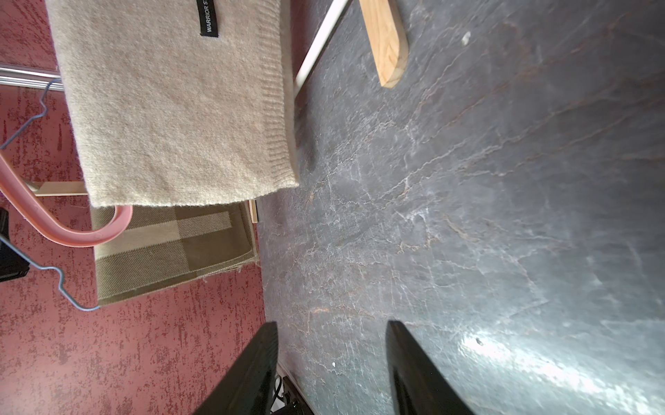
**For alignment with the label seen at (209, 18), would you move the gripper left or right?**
Left

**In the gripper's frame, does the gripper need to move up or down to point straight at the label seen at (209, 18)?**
Up

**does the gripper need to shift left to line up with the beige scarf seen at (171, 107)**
Yes

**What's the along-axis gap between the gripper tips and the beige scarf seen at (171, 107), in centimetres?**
21.3 centimetres

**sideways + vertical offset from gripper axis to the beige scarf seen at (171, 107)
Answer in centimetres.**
Left: 17.7 centimetres and up: 6.1 centimetres

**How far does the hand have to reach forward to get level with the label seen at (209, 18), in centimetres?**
25.6 centimetres

